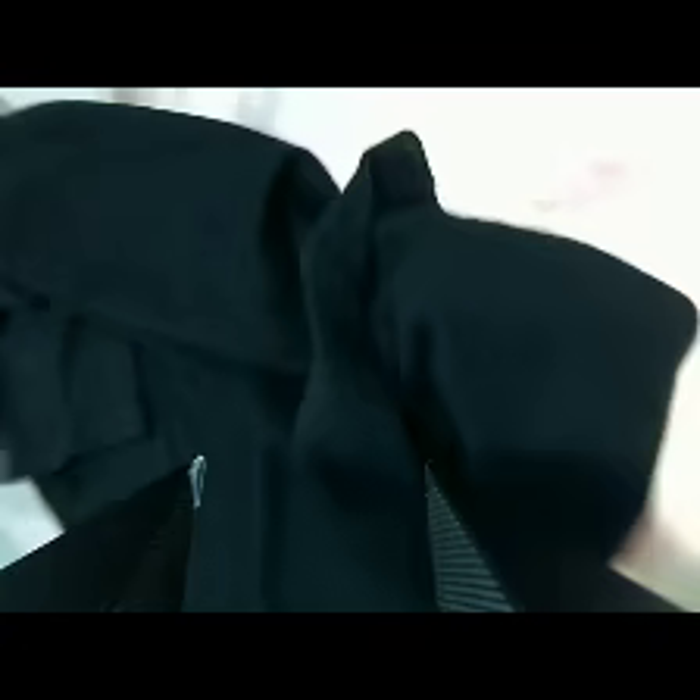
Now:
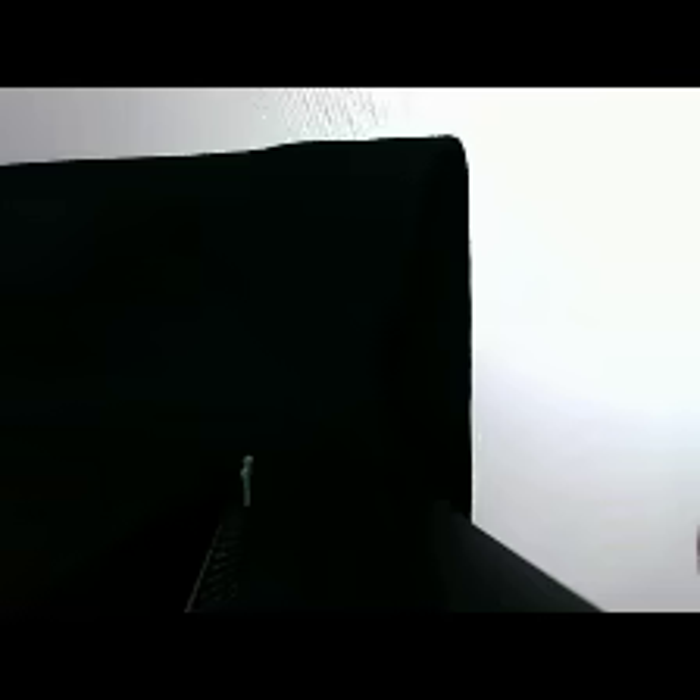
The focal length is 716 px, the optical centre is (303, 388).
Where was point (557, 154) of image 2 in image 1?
out of view
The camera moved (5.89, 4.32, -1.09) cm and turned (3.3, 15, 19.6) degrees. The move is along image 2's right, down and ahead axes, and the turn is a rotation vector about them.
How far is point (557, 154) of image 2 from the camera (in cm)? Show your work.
In image 1: out of view, so can't triangulate
Depth by eye ≈ 18.2 cm
